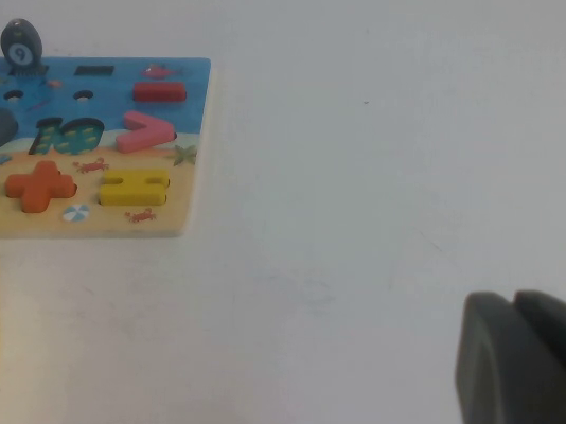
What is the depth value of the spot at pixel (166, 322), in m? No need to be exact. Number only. 0.29
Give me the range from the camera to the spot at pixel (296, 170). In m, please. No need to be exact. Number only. 0.38
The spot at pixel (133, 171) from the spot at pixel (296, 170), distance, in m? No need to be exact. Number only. 0.09
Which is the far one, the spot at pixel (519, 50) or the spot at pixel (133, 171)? spot at pixel (519, 50)
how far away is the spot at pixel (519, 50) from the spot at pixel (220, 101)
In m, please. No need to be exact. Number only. 0.22
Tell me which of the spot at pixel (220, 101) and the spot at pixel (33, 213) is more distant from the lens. spot at pixel (220, 101)
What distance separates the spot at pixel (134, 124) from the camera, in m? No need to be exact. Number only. 0.40
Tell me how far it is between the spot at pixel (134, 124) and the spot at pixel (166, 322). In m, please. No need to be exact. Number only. 0.16
